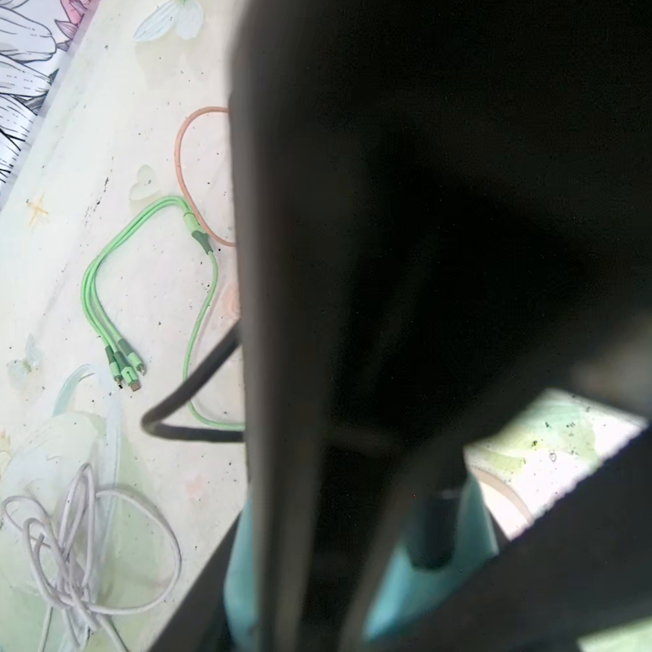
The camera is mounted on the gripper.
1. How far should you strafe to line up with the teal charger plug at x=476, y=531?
0.018 meters to the right
